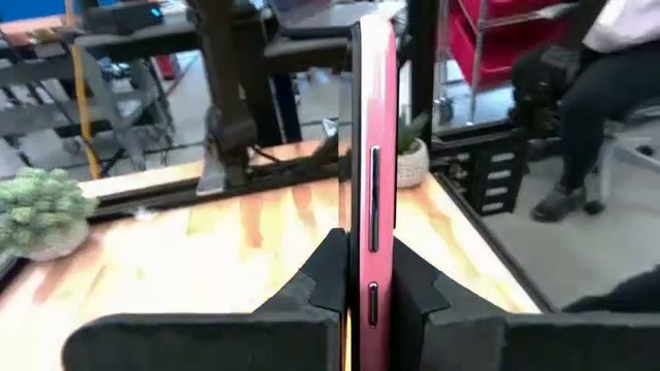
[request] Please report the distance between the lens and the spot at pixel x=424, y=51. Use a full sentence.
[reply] The depth at the spot at pixel x=424, y=51 is 0.57 m.
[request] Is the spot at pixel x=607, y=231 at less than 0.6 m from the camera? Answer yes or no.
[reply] No
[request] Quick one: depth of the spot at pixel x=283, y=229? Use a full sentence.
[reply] Measured from the camera, the spot at pixel x=283, y=229 is 0.56 m away.
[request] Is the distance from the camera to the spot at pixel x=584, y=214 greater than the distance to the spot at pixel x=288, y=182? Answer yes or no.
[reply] Yes
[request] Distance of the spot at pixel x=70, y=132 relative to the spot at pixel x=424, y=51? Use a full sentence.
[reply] The spot at pixel x=70, y=132 lies at a distance from the spot at pixel x=424, y=51 of about 3.41 m.
